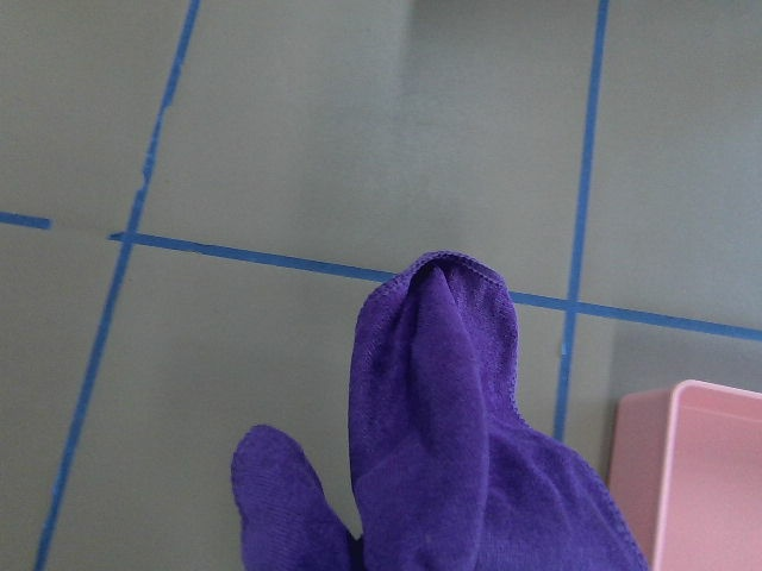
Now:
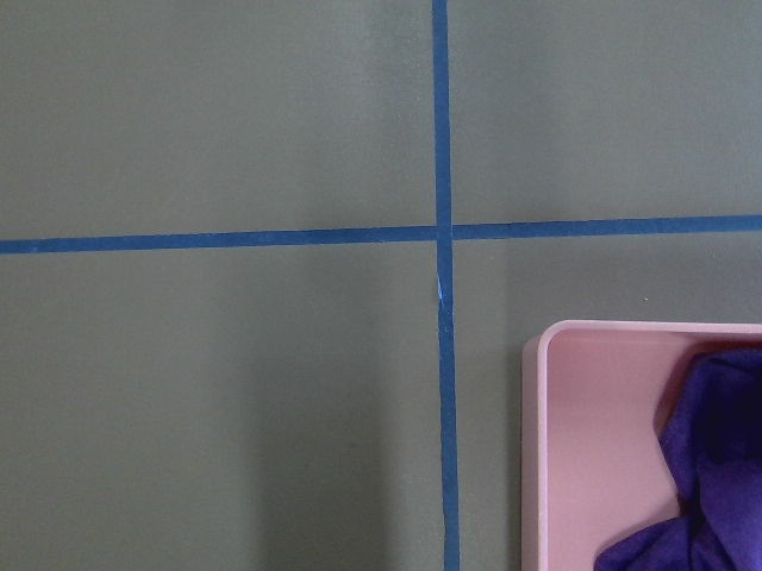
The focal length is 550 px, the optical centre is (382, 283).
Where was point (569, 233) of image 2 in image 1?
[660, 324]
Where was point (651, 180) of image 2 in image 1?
[719, 298]
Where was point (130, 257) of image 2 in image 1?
[331, 278]
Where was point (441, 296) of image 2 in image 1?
[563, 352]
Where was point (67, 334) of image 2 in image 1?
[269, 328]
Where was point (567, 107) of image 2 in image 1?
[668, 236]
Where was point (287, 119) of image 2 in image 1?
[467, 201]
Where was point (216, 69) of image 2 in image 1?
[419, 154]
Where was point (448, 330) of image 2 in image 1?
[565, 378]
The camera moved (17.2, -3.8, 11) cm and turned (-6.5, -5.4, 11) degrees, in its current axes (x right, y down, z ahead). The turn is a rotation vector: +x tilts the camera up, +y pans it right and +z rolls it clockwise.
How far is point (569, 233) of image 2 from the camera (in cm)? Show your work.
In image 1: (660, 324)
Lens distortion: small
Corrected for the turn = (660, 324) rotated by (6.5, 5.4, -11) degrees = (726, 200)
Disparity in x = 726 − 569 = 157 px
Pixels from centre = 726 − 382 = 344 px
Depth = (focal length × move right − pixels from centre × move ahead) ÷ disparity = (550 × 17.2 − 344 × 11) ÷ 157 = (9460 − 3784) ÷ 157 = 5676 ÷ 157 = 36.2 cm
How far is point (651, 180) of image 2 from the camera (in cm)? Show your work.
In image 1: (719, 298)
Lens distortion: small
Corrected for the turn = (719, 298) rotated by (6.5, 5.4, -11) degrees = (789, 160)
Disparity in x = 789 − 651 = 138 px
Pixels from centre = 789 − 382 = 407 px
Depth = (focal length × move right − pixels from centre × move ahead) ÷ disparity = (550 × 17.2 − 407 × 11) ÷ 138 = (9460 − 4477) ÷ 138 = 4983 ÷ 138 = 36.1 cm
